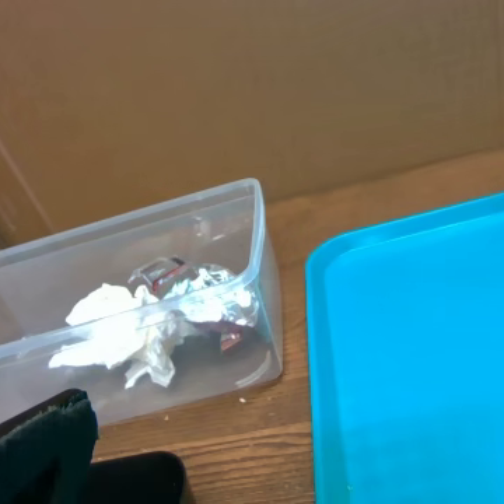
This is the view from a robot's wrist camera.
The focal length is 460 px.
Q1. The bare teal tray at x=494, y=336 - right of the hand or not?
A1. yes

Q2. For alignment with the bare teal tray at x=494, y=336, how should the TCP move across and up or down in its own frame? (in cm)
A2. 12.7 cm right; 11.9 cm down

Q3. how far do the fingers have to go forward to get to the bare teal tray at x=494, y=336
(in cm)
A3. 18.8 cm

